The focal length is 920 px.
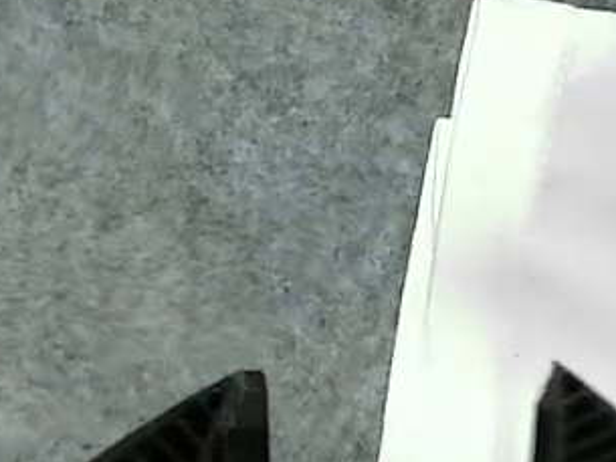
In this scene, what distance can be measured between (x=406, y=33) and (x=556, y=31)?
0.099ft

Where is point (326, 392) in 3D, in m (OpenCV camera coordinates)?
(0.004, 0.037, 0.207)

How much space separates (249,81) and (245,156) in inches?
0.63

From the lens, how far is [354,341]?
0.671ft

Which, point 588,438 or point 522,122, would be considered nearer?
point 588,438

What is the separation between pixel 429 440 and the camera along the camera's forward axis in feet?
0.679

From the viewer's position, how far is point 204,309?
0.205 m

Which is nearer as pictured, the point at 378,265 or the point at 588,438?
the point at 588,438

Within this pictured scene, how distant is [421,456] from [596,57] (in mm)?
95

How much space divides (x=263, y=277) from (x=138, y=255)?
2.8 centimetres

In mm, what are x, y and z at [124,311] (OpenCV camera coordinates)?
(-42, 18, 207)

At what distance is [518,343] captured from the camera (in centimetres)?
20.1

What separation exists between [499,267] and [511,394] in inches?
1.15

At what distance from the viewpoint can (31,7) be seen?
7.67 inches

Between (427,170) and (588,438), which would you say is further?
(427,170)

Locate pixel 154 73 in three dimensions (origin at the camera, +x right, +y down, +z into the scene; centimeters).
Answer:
(-3.3, -3.3, 19.6)

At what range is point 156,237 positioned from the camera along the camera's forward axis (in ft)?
0.667

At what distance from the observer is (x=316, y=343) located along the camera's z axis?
205mm

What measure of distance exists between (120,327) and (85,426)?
2.6cm

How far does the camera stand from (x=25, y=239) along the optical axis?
0.673ft

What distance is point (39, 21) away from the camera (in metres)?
0.195
